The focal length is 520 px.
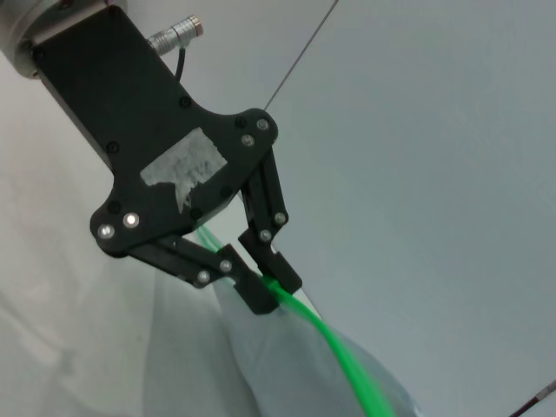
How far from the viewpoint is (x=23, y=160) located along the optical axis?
43.7 cm

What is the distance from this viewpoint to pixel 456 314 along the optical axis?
0.461 meters

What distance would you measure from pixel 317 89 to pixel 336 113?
4.0 centimetres

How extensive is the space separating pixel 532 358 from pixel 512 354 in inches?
0.60

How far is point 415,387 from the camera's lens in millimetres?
480

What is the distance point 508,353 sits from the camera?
1.419 ft

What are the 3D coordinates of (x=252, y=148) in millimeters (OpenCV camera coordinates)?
(-12, -24, 207)

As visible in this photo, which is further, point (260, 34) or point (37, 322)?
point (260, 34)

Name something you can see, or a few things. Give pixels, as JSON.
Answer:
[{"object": "bag", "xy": [282, 374]}, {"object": "zipper", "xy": [340, 350]}]

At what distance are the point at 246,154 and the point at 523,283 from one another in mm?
316

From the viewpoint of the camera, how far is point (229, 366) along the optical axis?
40.0 centimetres

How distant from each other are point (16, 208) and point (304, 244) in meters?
0.286

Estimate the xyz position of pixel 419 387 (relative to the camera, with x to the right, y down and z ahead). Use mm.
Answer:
(122, 160, 478)

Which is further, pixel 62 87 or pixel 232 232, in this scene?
pixel 232 232

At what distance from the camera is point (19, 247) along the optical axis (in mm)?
367

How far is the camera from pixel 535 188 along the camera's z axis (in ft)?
1.404

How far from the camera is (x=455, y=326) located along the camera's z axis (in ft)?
1.513
